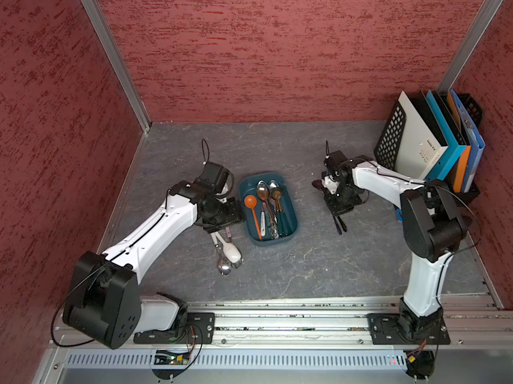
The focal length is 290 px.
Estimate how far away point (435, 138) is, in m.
0.78
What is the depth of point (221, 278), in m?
0.84
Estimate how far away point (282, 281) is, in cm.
83.3
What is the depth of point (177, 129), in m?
1.21
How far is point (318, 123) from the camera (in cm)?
124.2
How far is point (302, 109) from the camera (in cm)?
121.1
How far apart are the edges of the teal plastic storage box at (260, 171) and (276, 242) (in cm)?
23.8
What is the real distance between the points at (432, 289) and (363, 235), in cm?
33.5
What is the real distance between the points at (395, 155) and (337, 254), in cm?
37.9
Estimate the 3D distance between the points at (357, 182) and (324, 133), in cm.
53.1
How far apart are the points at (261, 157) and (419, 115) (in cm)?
56.4
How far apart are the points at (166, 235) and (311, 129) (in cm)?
83.0
